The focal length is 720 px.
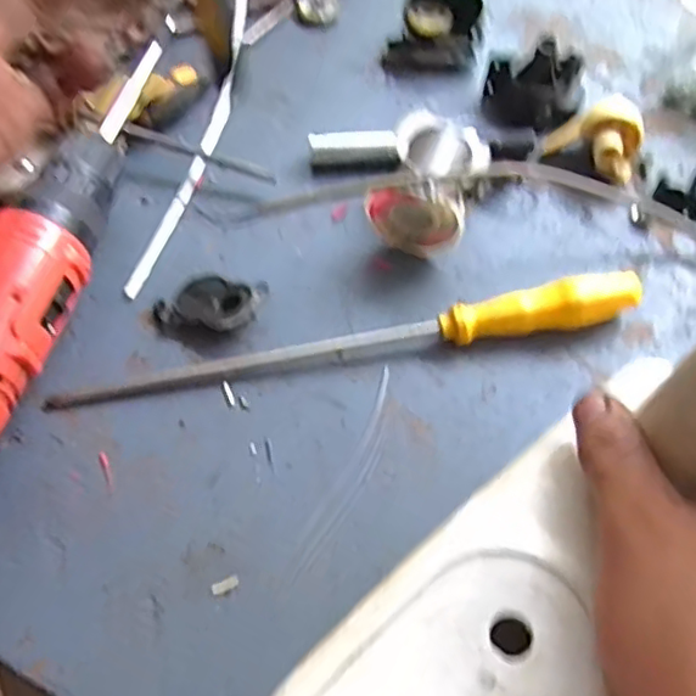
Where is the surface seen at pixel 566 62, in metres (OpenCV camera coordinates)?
(0.131, -0.171, 0.429)

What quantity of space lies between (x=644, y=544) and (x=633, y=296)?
0.551 feet

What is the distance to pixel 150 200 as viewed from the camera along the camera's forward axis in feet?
1.377

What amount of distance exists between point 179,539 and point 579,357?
21.7 cm

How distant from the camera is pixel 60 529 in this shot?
1.078 ft

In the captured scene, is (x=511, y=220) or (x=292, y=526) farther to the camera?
(x=511, y=220)

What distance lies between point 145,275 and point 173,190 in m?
0.059

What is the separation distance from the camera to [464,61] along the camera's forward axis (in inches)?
18.70

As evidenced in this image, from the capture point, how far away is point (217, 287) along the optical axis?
38.2 centimetres

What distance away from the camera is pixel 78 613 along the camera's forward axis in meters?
0.310

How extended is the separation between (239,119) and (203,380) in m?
0.188

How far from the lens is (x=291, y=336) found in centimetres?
37.7

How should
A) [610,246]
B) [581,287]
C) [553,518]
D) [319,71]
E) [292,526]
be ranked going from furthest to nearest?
1. [319,71]
2. [610,246]
3. [581,287]
4. [292,526]
5. [553,518]

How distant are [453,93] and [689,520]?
333mm

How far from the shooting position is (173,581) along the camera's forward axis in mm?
316

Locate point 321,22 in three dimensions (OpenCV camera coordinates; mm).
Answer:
(-18, -227, 499)

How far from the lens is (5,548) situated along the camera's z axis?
0.325 metres

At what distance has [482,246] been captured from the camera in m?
0.407

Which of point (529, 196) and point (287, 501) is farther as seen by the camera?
point (529, 196)

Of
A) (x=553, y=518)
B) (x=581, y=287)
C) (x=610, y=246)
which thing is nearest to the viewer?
(x=553, y=518)

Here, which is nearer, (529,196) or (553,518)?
(553,518)

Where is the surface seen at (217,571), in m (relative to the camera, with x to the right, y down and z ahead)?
(-0.058, 0.099, 0.319)

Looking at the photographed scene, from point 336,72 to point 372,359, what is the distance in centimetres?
22.3
